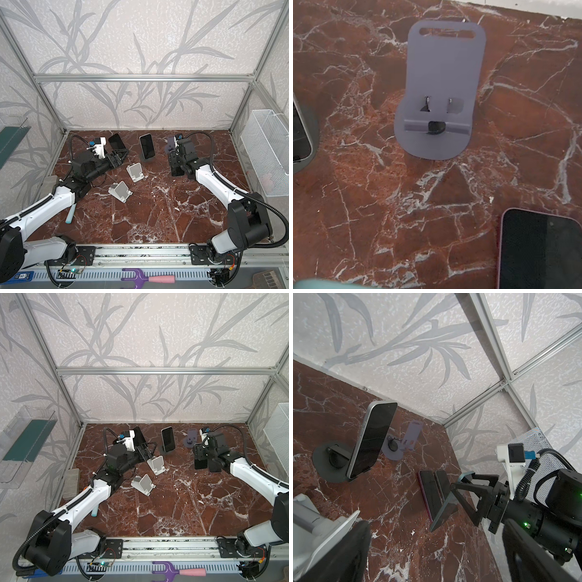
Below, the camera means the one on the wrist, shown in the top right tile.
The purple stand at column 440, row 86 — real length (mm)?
Best guess, 128 millimeters.

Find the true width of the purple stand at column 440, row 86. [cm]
I'd say 6.0 centimeters.

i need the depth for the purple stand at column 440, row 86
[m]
It's about 0.233 meters away.

